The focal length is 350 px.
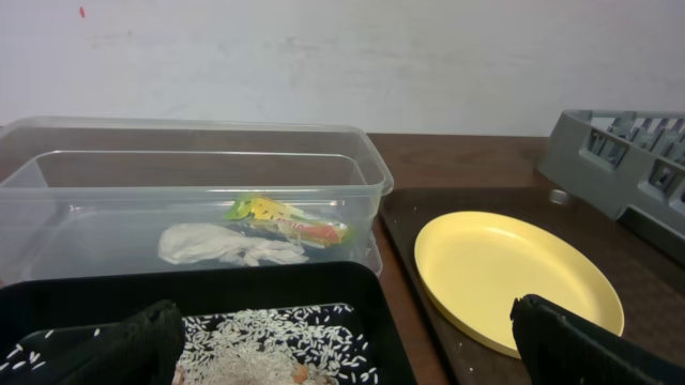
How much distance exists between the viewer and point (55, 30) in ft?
1.499

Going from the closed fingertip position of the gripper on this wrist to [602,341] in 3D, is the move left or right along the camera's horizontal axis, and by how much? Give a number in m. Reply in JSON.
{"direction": "right", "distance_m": 0.050}

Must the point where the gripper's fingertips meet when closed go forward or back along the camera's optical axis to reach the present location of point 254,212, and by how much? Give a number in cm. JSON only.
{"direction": "forward", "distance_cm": 17.0}

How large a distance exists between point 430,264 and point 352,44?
37.5cm

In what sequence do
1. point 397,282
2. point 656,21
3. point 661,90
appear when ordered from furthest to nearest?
point 661,90 → point 656,21 → point 397,282

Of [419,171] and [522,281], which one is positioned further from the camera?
[419,171]

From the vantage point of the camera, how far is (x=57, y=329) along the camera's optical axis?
0.247m

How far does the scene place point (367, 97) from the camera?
59.7 cm

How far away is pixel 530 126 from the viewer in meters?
0.701

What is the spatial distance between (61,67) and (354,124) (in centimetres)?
43.8

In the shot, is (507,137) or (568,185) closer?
(568,185)

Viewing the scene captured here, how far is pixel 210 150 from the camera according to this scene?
356mm

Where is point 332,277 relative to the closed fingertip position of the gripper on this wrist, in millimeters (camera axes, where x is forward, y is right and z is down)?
(189, -9, 35)

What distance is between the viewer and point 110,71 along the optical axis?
19.47 inches

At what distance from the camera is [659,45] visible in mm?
666

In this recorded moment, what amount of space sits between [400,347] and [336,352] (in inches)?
2.20

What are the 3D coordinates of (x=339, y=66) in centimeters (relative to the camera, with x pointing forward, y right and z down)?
(56.1, -0.9, -20.4)

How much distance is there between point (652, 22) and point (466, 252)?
25.29 inches

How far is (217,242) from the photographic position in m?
0.302

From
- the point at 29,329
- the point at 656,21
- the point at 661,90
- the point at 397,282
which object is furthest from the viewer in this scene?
the point at 661,90

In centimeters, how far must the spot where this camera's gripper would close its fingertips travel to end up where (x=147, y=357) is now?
4.9

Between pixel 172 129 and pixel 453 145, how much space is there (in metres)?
0.462

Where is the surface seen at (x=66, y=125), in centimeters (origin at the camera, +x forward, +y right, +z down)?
(31.9, -25.8, -6.3)

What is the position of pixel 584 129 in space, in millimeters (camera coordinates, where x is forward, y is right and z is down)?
(496, 345, -91)

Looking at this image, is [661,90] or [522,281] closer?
[522,281]

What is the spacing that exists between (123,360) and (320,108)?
21.42 inches

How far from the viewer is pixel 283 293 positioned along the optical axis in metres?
0.281
